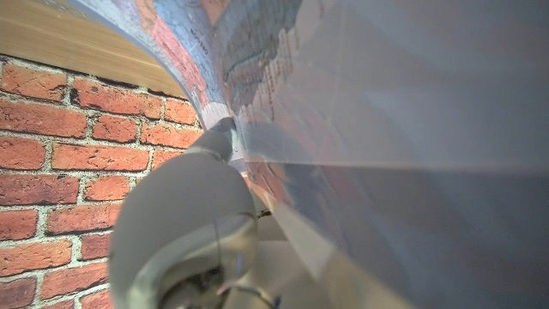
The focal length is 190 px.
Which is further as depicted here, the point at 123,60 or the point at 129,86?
the point at 129,86

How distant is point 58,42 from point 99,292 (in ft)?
1.701

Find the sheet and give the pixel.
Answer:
[387, 129]

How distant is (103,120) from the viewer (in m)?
0.469

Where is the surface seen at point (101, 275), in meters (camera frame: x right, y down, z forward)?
(-0.424, 0.269, 0.481)

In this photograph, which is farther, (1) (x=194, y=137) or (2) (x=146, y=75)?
(1) (x=194, y=137)

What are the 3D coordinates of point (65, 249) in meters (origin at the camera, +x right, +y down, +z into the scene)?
(-0.469, 0.189, 0.438)

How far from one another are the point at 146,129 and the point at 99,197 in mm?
190

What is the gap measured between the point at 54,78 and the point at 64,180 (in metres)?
0.207

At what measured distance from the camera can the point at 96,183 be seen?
0.465m

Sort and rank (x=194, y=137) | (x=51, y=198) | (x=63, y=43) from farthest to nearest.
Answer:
(x=194, y=137)
(x=51, y=198)
(x=63, y=43)

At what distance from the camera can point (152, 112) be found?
53.3cm

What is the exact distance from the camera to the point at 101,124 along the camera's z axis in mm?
467

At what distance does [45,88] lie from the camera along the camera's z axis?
1.346 ft

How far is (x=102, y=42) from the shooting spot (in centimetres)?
31.5

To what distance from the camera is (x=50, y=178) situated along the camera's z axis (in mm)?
418

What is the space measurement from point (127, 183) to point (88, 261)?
18.6cm

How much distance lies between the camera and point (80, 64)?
1.317 feet
